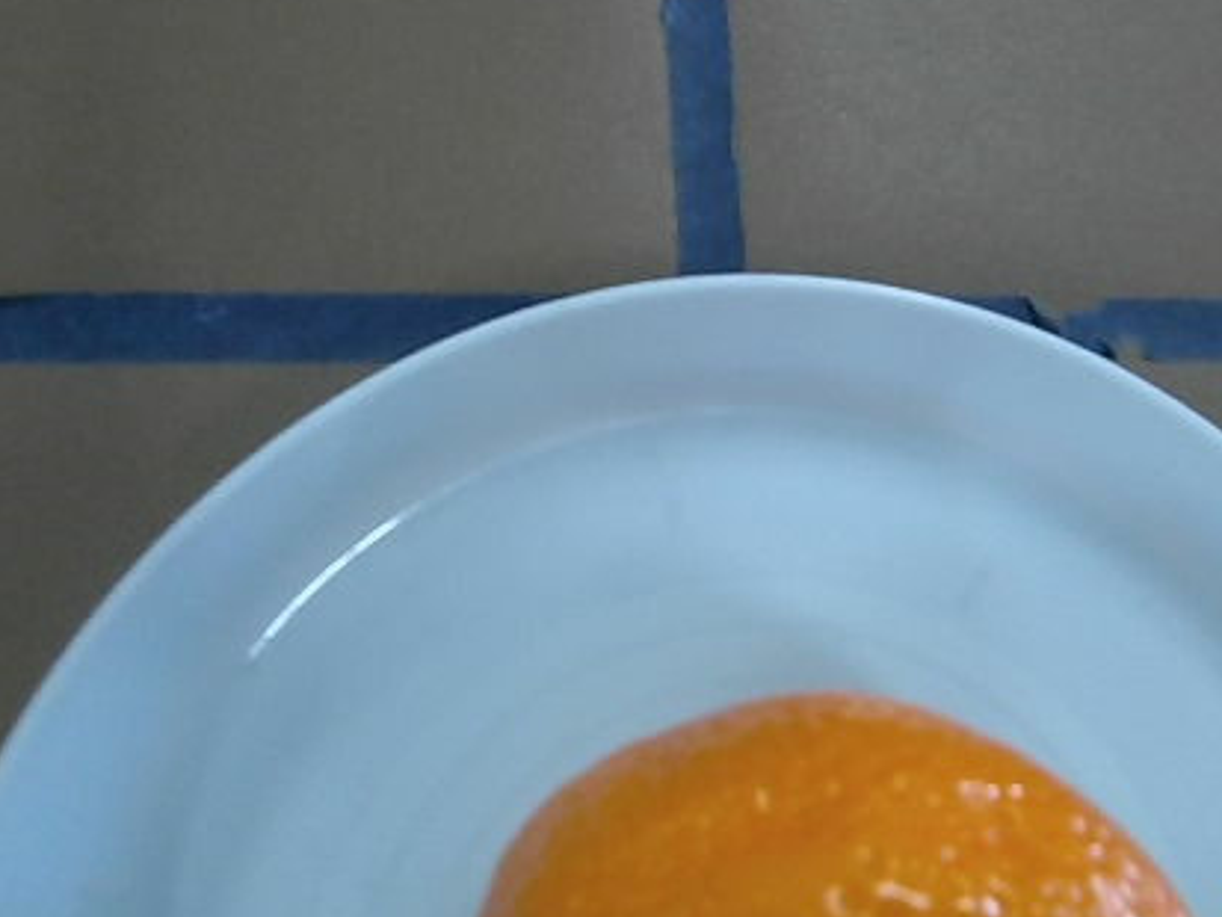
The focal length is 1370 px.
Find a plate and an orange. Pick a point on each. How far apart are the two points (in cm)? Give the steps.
Plate: pixel (628, 510), depth: about 17.7 cm
Orange: pixel (800, 856), depth: about 14.3 cm
Offset across the image: about 3.7 cm
Depth offset = 17.7 - 14.3 = 3.4 cm
Straight-line distance = sqrt(offset across the image^2 + depth offset^2) = sqrt(3.7^2 + 3.4^2) = 5.0 cm
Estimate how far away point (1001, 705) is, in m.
0.179
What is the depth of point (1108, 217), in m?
0.208
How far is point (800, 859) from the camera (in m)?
0.143
